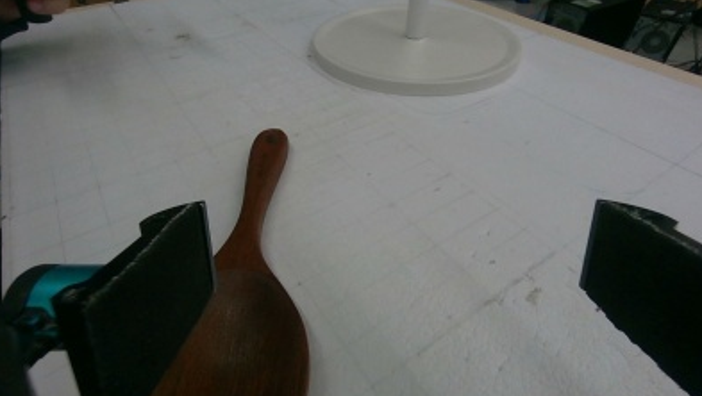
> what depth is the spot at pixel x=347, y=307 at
17.6 centimeters
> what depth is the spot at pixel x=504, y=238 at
20.5 centimeters
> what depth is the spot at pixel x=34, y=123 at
30.0 centimeters
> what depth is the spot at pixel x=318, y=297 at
18.0 centimeters
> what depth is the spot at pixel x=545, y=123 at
28.7 centimeters
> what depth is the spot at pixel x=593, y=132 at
27.8 centimeters
